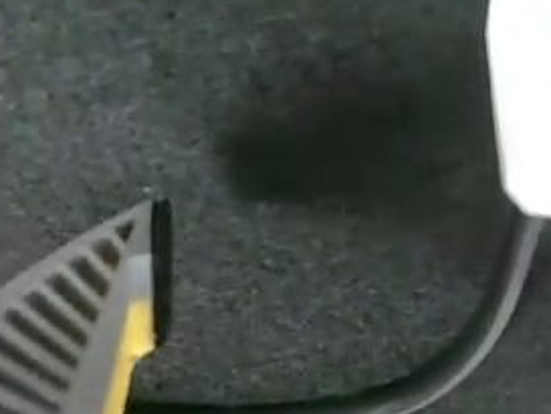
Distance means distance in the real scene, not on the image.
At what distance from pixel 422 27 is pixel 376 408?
0.08 metres

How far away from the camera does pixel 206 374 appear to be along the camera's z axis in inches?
6.86

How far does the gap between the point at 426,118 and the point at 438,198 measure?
0.050 ft

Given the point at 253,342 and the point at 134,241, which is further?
the point at 253,342

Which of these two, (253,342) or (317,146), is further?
(253,342)

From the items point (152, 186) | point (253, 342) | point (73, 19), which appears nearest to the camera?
point (73, 19)

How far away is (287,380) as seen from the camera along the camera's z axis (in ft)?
0.56

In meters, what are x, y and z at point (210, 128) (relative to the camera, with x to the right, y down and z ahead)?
(-0.009, -0.011, 0.124)

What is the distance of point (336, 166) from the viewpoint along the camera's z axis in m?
0.13

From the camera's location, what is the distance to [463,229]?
13.2 centimetres

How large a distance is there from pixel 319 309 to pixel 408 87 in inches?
2.01

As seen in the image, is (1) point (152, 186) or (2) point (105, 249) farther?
(1) point (152, 186)

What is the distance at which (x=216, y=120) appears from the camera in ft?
0.40

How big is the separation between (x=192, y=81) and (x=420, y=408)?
82mm

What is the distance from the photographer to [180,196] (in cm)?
13.6

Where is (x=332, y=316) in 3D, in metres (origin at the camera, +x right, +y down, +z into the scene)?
(0.009, 0.017, 0.153)

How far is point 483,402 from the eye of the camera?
16.5cm

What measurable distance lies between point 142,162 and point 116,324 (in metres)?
0.04

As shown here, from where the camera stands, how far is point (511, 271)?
5.38 inches

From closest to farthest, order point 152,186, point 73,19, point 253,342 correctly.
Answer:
point 73,19, point 152,186, point 253,342

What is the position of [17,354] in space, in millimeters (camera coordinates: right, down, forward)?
(-26, 15, 95)

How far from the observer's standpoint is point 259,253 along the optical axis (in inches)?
5.65

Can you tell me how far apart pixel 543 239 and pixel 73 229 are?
0.232ft
